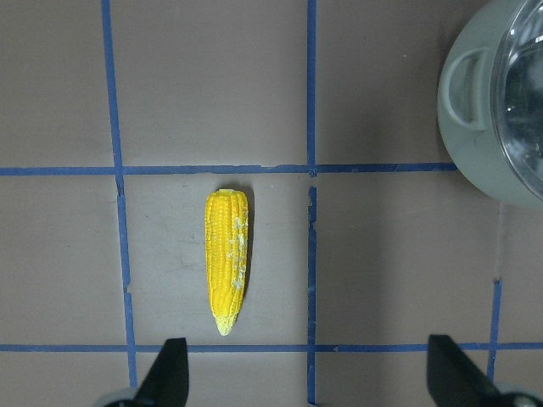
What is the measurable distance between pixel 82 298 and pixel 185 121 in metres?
0.269

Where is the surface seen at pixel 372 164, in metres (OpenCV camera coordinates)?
(0.119, -0.046, 0.481)

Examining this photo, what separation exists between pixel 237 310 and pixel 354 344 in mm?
167

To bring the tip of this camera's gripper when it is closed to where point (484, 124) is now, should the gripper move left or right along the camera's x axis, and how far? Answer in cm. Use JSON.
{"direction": "right", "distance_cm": 17.8}

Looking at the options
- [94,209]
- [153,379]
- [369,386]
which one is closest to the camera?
[153,379]

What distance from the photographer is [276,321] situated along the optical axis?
1.698 ft

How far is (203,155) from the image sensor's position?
0.482m

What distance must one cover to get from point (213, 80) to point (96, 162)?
17.7 cm

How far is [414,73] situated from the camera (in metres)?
0.462

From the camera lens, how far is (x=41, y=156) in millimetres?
485

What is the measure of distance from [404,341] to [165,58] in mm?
468

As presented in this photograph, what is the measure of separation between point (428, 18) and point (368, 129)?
0.141m

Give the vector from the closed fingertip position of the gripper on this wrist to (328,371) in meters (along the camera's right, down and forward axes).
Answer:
(0.060, 0.169, 0.367)

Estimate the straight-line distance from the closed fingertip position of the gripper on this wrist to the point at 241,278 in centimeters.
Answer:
31.8

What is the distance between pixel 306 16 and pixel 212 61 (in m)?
0.121

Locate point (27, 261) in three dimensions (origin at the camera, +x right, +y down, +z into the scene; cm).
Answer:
(-32.1, 7.6, 50.8)

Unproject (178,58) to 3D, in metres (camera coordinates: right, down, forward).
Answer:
(-0.114, -0.171, 0.463)

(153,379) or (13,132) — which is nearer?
(153,379)

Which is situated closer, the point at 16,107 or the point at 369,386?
the point at 16,107

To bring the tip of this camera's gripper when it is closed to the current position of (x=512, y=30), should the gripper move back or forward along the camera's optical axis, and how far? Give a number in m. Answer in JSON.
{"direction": "forward", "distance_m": 0.175}

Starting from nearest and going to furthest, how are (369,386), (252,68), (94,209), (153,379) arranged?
(153,379)
(252,68)
(94,209)
(369,386)

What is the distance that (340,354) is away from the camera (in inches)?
20.61

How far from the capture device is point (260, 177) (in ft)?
1.594

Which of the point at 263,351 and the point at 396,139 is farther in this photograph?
the point at 263,351

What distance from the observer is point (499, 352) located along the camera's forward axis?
52.0 cm

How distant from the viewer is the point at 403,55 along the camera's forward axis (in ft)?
1.505

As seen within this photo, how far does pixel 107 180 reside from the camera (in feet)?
1.604
